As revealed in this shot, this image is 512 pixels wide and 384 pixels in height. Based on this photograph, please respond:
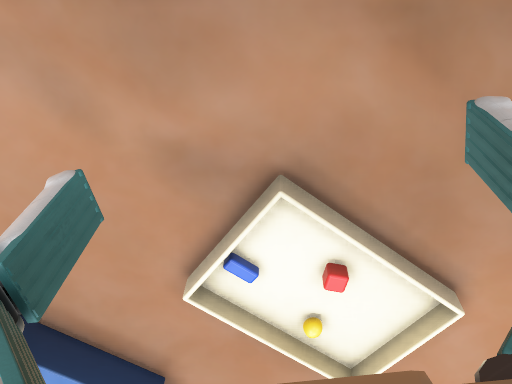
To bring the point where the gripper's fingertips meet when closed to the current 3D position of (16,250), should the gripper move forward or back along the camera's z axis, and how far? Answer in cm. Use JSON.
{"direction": "back", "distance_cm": 3.9}

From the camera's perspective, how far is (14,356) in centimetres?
9.3

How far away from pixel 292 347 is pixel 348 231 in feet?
0.306

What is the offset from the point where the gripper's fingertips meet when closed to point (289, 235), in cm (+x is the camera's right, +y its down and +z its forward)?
(1.3, 3.4, 7.0)

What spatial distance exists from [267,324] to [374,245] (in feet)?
0.286

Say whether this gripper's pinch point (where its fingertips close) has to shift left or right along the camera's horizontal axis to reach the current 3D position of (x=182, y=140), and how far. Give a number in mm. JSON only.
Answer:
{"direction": "left", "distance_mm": 41}

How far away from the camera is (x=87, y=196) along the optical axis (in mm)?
175

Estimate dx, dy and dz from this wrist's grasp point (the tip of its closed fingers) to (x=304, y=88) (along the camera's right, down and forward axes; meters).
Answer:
(0.017, -0.036, 0.030)

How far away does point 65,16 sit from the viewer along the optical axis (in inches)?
7.51

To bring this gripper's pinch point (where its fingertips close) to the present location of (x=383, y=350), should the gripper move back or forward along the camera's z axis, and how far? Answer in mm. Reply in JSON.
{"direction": "forward", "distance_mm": 108}

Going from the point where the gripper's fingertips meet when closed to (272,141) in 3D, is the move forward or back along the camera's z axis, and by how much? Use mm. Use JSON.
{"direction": "forward", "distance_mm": 45}

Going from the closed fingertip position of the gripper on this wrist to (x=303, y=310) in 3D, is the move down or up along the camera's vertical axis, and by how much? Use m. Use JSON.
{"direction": "down", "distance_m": 0.083}

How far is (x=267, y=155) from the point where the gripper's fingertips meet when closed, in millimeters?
49

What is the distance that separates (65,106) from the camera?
8.35 inches

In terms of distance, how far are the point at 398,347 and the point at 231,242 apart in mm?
127

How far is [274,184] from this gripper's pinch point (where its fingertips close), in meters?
0.051

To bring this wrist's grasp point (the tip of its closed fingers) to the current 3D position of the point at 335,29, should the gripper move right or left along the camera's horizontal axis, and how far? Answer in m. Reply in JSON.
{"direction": "right", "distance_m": 0.029}

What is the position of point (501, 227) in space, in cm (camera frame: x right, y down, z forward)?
(13.0, 1.9, 23.7)

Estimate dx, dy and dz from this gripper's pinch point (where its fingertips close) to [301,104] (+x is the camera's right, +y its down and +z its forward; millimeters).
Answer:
(16, -30, 34)

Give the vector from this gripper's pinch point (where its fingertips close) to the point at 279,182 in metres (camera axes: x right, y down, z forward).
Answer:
(0.006, 0.006, 0.046)
